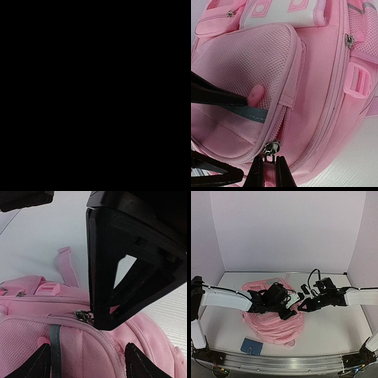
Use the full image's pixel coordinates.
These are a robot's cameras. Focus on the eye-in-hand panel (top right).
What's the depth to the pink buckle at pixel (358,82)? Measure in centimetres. 13.0 centimetres
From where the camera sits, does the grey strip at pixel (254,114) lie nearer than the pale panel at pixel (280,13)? Yep
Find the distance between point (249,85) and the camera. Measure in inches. 4.6 inches
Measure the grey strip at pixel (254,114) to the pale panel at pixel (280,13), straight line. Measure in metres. 0.121 metres
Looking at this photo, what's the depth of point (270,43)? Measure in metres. 0.116 metres
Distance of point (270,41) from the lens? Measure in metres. 0.117 metres
